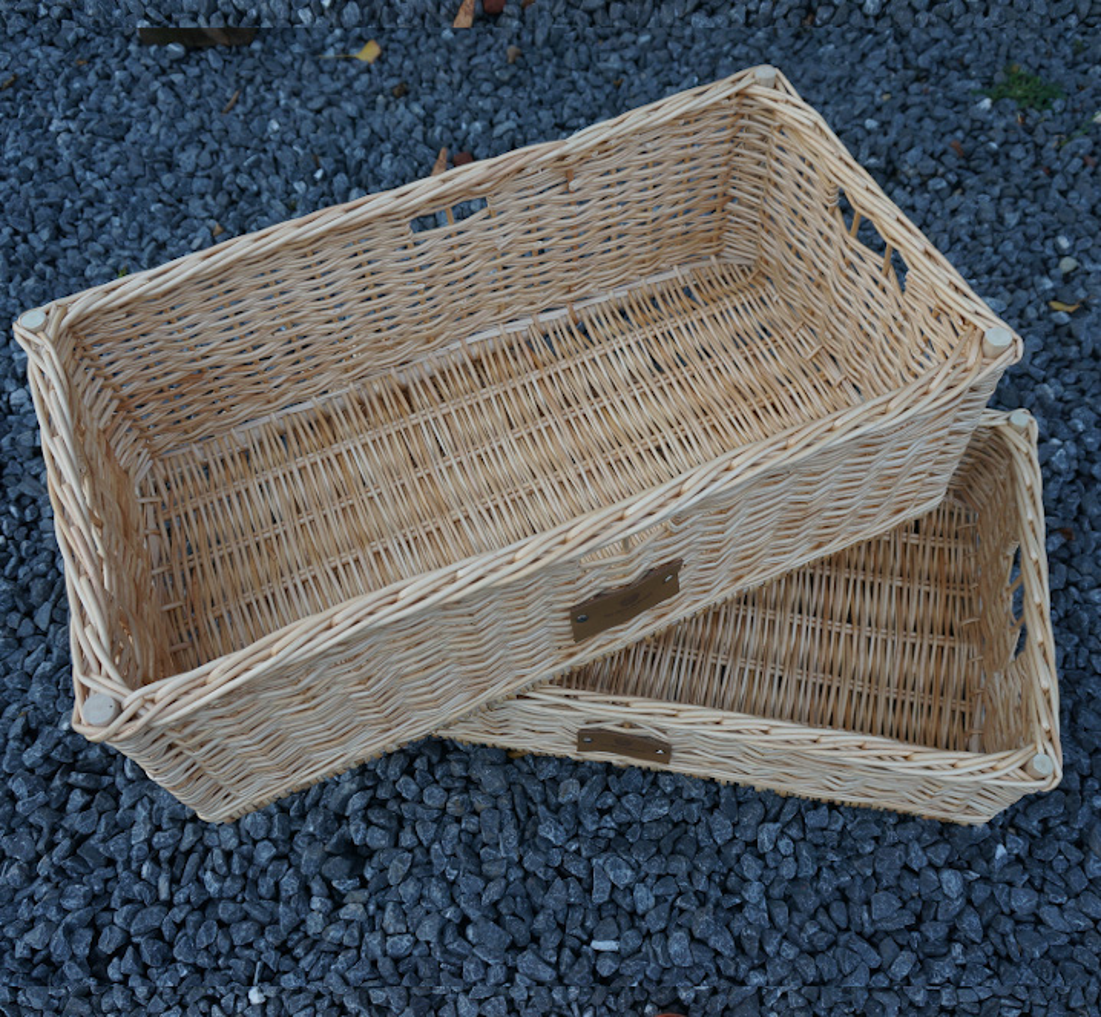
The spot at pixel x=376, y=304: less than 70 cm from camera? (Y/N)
N.
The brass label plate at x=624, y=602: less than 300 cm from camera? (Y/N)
Y.
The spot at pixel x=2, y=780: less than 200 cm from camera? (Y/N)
Y.
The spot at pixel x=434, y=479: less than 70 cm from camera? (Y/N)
N.
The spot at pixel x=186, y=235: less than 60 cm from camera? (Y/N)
N.
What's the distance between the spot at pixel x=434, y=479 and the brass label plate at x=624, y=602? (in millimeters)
Roughly 246 mm in a straight line.
